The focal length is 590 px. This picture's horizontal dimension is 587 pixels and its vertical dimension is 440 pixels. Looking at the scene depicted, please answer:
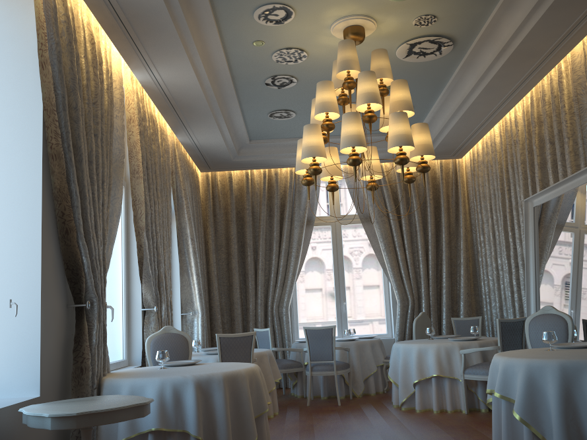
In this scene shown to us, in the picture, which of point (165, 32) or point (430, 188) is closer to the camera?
point (165, 32)

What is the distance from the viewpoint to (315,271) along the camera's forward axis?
696 inches

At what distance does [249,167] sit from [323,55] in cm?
423

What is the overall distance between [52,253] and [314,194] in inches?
273

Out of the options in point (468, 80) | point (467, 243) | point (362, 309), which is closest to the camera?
point (468, 80)

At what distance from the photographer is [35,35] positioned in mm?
4762

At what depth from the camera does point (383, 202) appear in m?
11.0

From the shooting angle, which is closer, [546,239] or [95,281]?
[95,281]

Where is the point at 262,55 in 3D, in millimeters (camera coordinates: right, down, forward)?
(-365, -1941, 6935)

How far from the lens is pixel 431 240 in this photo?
1081 centimetres

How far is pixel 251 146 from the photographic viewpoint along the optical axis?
10.3 meters

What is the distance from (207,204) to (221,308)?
197cm

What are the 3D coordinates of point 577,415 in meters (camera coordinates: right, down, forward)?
(2.07, 1.42, 4.22)

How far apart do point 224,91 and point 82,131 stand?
10.3 ft

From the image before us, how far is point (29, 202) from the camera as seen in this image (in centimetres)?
454

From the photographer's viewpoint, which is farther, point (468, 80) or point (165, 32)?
point (468, 80)

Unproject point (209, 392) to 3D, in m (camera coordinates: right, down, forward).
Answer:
(-0.67, 1.39, 4.68)

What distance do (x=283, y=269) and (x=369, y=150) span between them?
4.53 meters

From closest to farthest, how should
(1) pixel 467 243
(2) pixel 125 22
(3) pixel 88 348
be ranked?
1. (3) pixel 88 348
2. (2) pixel 125 22
3. (1) pixel 467 243

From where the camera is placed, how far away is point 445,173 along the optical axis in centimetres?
1114

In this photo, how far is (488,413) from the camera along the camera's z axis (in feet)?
22.4

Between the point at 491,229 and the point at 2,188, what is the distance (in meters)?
7.73

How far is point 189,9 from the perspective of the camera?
5.70 m
